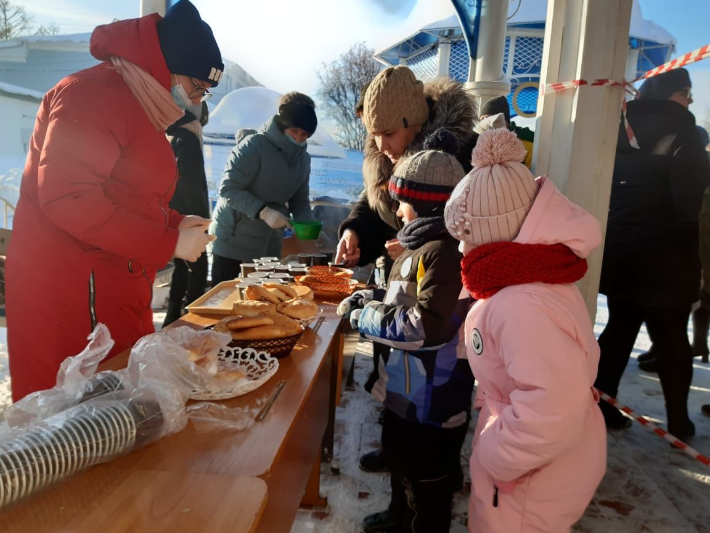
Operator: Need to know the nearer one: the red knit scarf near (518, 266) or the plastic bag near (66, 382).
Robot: plastic bag
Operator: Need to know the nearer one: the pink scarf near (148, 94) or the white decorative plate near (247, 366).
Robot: white decorative plate
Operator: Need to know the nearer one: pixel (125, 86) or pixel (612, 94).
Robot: pixel (125, 86)
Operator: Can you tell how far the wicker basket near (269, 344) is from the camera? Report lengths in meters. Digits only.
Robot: 1.44
